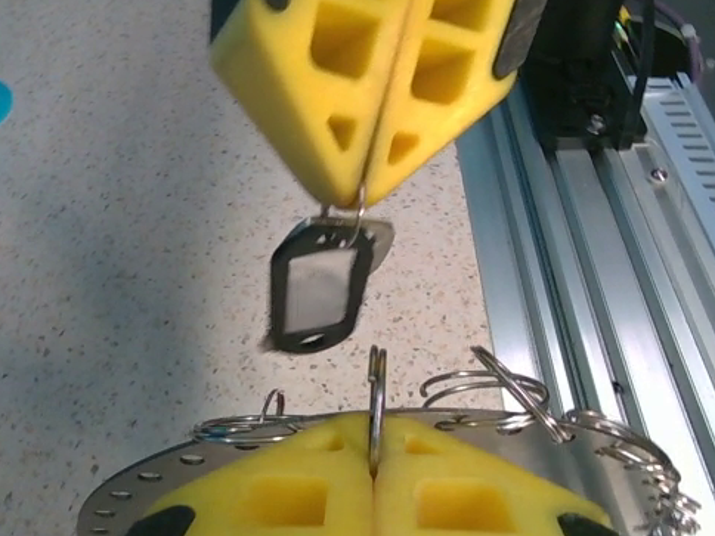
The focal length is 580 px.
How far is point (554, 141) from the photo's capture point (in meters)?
0.361

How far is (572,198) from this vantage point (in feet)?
1.130

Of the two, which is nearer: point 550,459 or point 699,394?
point 550,459

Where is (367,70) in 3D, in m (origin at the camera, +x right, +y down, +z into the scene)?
(0.002, -0.032, 0.092)

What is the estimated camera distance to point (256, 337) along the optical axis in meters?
0.298

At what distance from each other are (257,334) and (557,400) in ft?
0.498

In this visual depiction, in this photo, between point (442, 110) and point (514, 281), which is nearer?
point (442, 110)

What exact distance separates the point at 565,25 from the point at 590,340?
217 mm

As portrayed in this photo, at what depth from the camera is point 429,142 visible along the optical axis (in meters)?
0.102

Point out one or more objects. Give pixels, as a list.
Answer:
- keyring (374, 390)

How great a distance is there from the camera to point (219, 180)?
0.361 meters

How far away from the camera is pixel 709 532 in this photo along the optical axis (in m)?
0.240

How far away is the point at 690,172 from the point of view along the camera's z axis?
1.155ft

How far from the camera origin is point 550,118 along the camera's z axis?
0.369m

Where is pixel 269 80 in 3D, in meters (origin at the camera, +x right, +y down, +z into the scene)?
(-0.014, -0.030, 0.090)

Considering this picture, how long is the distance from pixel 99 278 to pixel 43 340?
0.043m

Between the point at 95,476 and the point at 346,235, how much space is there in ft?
0.705

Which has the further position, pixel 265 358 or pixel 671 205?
pixel 671 205
